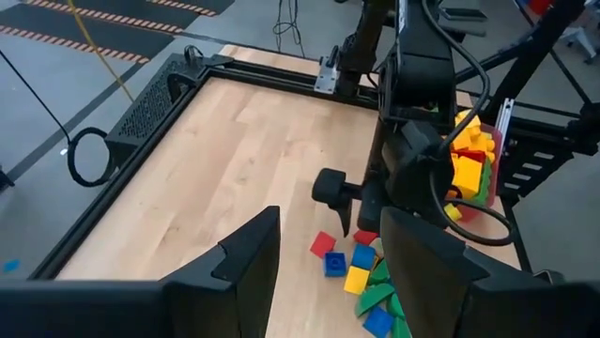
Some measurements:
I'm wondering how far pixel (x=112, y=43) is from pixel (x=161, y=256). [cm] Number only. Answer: 260
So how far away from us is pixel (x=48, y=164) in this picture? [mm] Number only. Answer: 1595
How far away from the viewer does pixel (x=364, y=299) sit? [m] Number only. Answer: 0.43
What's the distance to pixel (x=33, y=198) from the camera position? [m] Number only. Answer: 1.46
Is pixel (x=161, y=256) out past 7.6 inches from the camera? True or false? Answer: True
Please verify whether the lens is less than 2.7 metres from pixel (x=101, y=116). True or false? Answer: True
